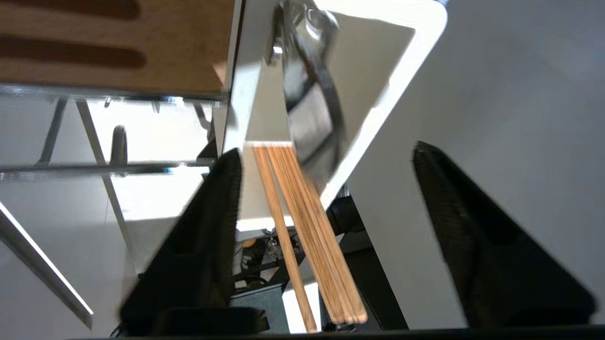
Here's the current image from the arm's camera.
| lens-to-spot at pixel (247,204) distance | 8.7 inches |
| camera proximity the spot at pixel (391,244) vs the spot at pixel (83,51) | the spot at pixel (83,51) |
| depth of the spot at pixel (84,73) | 4.8 inches |
| the spot at pixel (44,57) / the spot at pixel (52,63) distance | 0.1 inches |
| front-most of the spot at pixel (335,287), the spot at pixel (44,57) | the spot at pixel (44,57) |
| the spot at pixel (52,63) z-depth | 4.6 inches |
| distance from the spot at pixel (83,51) to the spot at pixel (391,244) | 9.1 inches |
